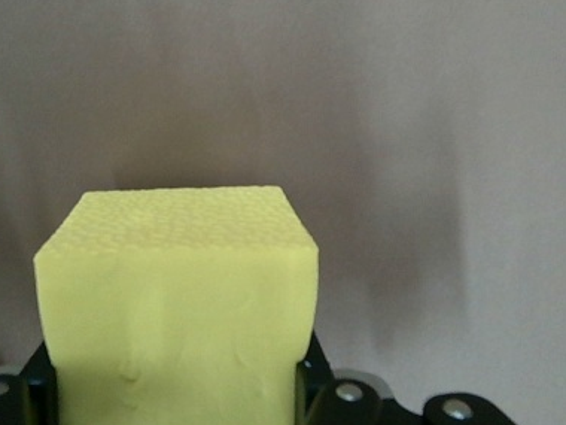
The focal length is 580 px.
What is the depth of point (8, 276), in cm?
18.9
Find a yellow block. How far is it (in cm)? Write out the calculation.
Position in the image: (179, 291)
Edge pixels: (45, 339), (309, 339)
Span in the image = 309 - 45 = 264 px
Physical span ≈ 5.8 cm
Distance = focal length * physical span / span in the image = 580 * 5.8 / 264 = 12.7 cm
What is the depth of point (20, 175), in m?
0.181
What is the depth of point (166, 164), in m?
0.185
